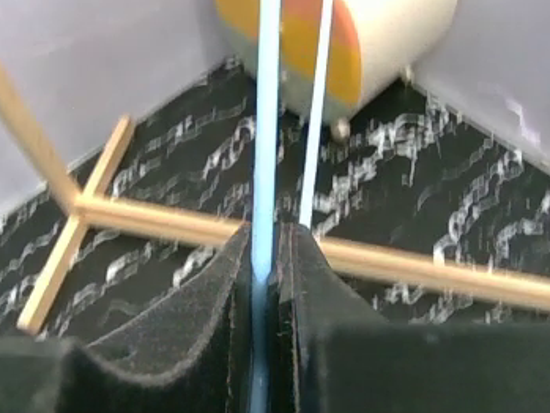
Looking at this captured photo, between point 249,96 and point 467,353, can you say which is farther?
point 249,96

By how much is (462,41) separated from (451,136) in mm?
112

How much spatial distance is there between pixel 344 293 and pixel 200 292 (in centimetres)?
2.3

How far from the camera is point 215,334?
0.09m

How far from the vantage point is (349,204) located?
0.69 meters

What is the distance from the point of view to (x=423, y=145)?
2.383 ft

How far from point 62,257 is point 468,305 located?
0.42 m

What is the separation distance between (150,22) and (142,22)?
1.1 cm

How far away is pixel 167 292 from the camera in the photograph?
656mm

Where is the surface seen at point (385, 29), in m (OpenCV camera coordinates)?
(0.107, -0.172, 0.589)

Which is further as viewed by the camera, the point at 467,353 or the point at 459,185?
the point at 459,185

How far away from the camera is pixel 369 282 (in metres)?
0.64

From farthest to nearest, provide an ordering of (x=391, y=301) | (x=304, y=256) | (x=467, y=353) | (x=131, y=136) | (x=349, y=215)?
1. (x=131, y=136)
2. (x=349, y=215)
3. (x=391, y=301)
4. (x=304, y=256)
5. (x=467, y=353)

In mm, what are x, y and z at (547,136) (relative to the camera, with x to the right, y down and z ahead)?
(313, -80, 694)

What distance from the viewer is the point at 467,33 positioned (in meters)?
0.69

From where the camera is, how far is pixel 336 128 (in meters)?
0.72

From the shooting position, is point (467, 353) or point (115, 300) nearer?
point (467, 353)

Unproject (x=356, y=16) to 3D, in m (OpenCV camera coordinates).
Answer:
(0.075, -0.174, 0.554)

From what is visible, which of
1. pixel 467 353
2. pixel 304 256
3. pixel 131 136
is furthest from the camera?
pixel 131 136

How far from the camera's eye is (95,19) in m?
0.68

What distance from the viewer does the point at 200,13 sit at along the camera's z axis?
0.78 metres

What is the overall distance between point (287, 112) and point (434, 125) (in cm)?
18.0

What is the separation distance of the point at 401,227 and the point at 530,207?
0.477ft
